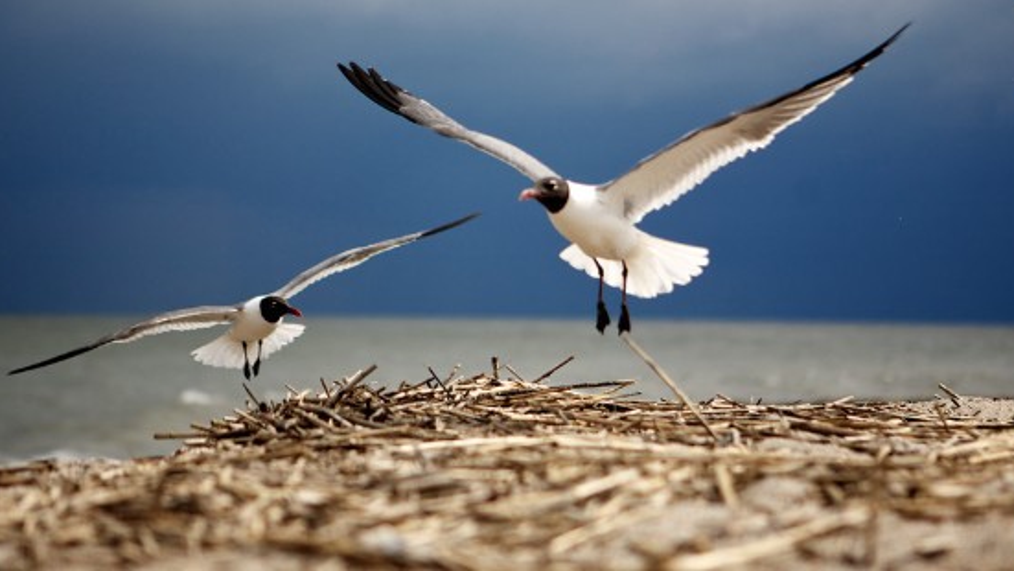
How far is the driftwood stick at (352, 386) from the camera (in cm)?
510.2
